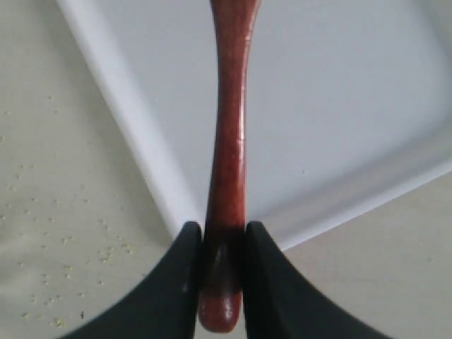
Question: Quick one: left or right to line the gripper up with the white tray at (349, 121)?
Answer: Right

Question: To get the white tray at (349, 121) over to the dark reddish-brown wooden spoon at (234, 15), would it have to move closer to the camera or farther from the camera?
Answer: Closer

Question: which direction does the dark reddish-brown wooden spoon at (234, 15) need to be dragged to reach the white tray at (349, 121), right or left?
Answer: Right

